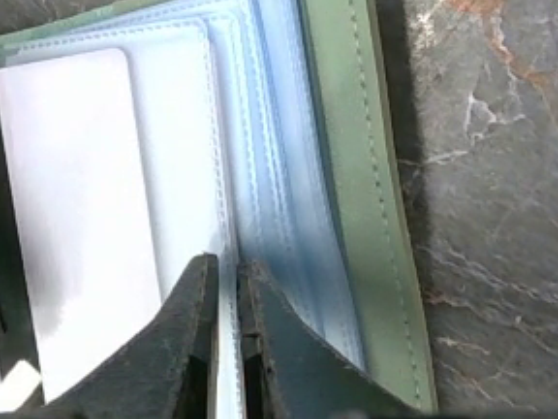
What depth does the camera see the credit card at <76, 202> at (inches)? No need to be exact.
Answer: 6 inches, roughly.
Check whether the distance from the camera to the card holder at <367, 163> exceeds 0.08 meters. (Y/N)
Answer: Y
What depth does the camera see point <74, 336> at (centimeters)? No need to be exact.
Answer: About 17 centimeters from the camera.
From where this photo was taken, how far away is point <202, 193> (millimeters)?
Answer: It's roughly 153 millimeters from the lens.
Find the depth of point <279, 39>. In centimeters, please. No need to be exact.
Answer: Maybe 14 centimeters.
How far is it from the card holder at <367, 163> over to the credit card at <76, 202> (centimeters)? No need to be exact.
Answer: It's about 7 centimeters.
